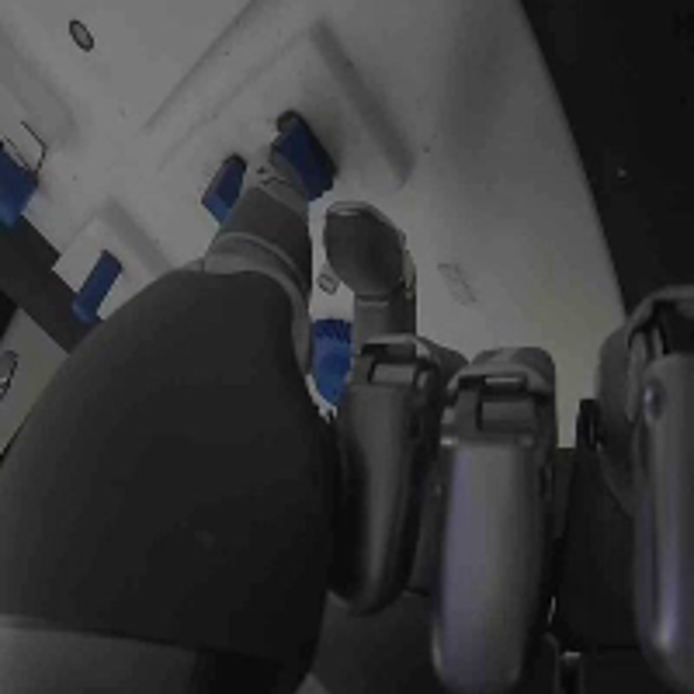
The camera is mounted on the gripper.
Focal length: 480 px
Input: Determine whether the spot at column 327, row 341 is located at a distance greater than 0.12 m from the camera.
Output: Yes.
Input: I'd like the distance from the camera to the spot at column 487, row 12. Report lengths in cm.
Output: 10.6 cm.
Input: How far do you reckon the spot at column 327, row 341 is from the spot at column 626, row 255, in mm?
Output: 145 mm.
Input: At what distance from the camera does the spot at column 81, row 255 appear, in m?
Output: 0.299 m.
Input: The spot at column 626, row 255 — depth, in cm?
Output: 14.7 cm.
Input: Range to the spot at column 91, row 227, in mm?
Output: 260 mm.
